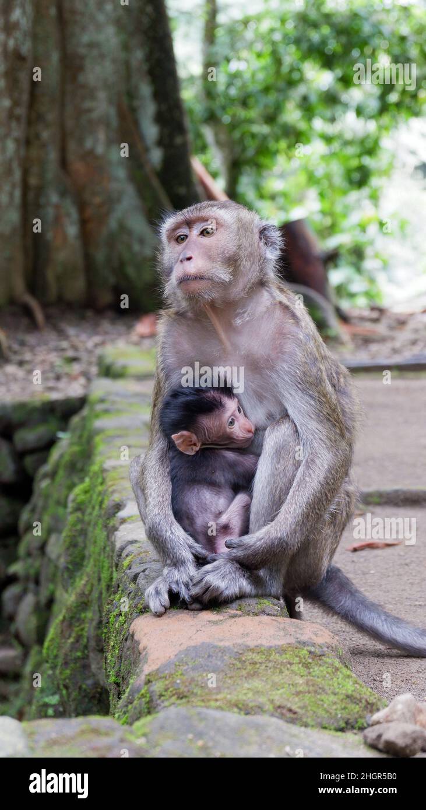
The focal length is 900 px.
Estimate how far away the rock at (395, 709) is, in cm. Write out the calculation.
Opposite edges: (369, 719), (416, 718)
True size ≈ 12.2 cm
Apparent size = √((416 − 369)² + (719 − 718)²) = 47 px
Depth = focal length × true size ÷ apparent size = 900 × 12.2 ÷ 47 = 233.6 cm
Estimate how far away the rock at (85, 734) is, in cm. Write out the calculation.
Opposite edges: (28, 744), (142, 745)
True size ≈ 26.0 cm
Apparent size = √((142 − 28)² + (745 − 744)²) = 114 px
Depth = focal length × true size ÷ apparent size = 900 × 26.0 ÷ 114 = 205.3 cm
